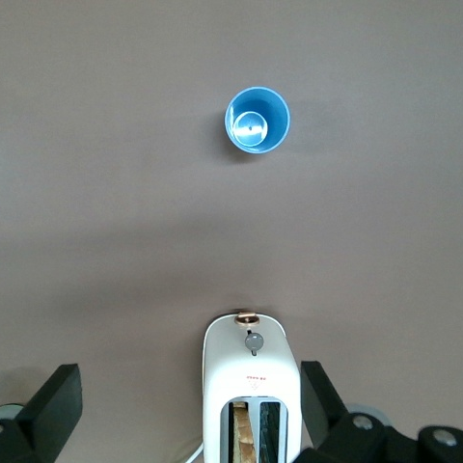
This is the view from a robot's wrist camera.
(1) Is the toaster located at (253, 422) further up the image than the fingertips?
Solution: no
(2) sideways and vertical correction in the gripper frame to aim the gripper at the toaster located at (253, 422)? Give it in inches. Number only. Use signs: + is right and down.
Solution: 2.5, 9.0
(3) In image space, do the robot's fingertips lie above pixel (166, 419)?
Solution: yes
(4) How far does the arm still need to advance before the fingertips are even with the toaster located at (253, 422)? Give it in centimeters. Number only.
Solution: 30.4
